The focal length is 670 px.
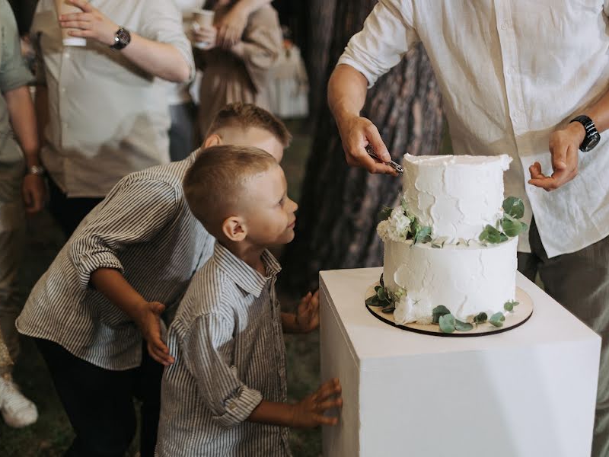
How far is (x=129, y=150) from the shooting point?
261 centimetres

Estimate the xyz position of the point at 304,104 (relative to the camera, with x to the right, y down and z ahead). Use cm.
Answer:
(1, -167, 906)

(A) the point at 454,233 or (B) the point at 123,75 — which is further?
(B) the point at 123,75

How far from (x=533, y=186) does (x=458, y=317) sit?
592 millimetres

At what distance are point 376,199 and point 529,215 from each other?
1649 millimetres

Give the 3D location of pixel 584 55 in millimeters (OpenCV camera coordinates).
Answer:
(718, -442, 1704)

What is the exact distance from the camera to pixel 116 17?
2512mm

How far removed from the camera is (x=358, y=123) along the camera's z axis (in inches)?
68.6

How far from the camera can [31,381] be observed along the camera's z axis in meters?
3.12

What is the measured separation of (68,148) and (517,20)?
1688 mm

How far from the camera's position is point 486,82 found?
1823 millimetres

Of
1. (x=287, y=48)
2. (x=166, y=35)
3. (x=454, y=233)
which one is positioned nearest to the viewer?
(x=454, y=233)

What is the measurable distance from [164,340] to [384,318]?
22.2 inches

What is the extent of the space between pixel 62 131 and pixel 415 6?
55.9 inches

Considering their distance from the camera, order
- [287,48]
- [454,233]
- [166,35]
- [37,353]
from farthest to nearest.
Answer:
[287,48] > [37,353] > [166,35] > [454,233]

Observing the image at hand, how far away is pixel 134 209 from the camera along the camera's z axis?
1.76m

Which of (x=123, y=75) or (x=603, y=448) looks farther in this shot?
(x=123, y=75)

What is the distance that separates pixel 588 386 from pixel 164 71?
1803mm

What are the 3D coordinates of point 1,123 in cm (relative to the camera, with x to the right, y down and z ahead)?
(-117, -40, 261)

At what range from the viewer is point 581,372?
4.63 feet

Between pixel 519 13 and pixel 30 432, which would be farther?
pixel 30 432

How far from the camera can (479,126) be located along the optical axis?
6.22 feet

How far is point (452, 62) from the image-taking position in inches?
75.1
